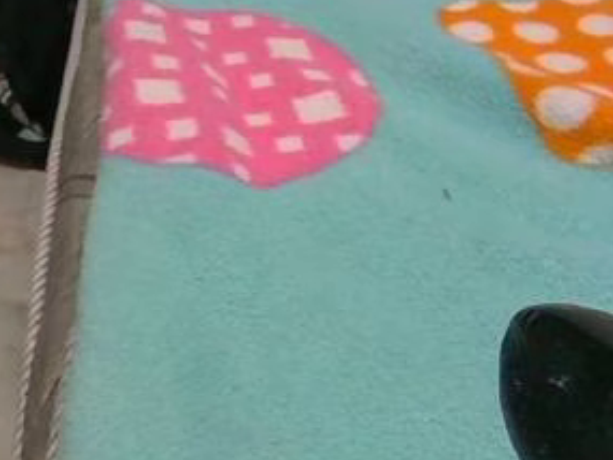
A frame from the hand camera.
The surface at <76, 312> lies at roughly 24 centimetres from the camera.
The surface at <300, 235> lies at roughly 28 centimetres from the camera.
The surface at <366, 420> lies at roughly 23 centimetres from the camera.
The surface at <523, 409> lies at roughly 10 centimetres from the camera.
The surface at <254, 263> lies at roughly 27 centimetres from the camera.
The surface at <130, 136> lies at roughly 31 centimetres from the camera.
